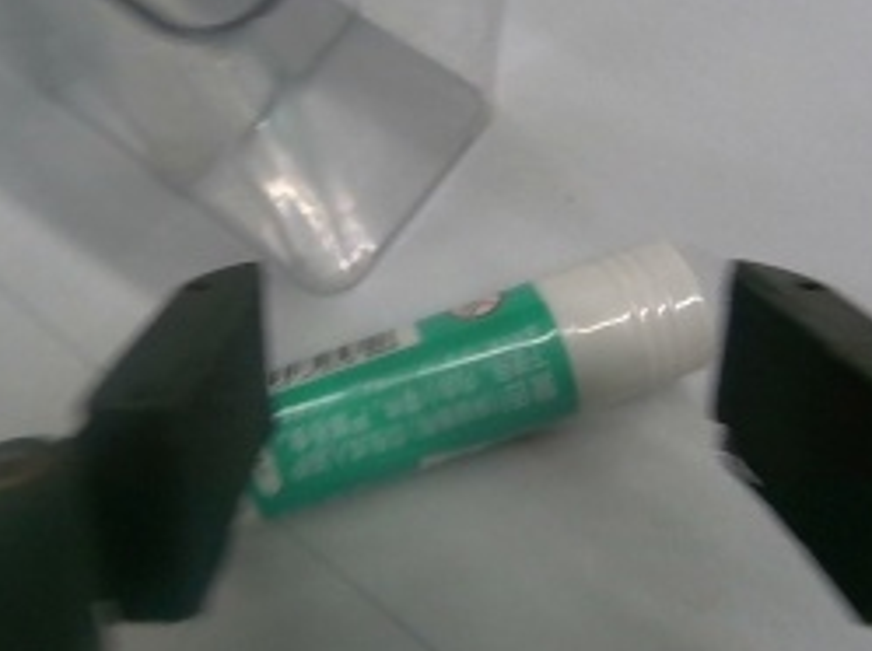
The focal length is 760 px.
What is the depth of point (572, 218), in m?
0.16
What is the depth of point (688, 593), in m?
0.14
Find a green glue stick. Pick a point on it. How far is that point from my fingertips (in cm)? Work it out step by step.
Where the fingertips would meet: at (485, 330), depth ~ 11.2 cm
Green glue stick: at (457, 383), depth ~ 12.8 cm
Ahead = object depth - fingertip depth = 12.8 - 11.2 = 1.6 cm
Right of the fingertips ~ -0.3 cm
Down from the fingertips ~ 1.0 cm
Distance = sqrt(ahead**2 + right**2 + down**2) = sqrt(1.6**2 + (-0.3)**2 + 1.0**2) = 1.9 cm
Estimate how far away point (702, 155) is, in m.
0.16
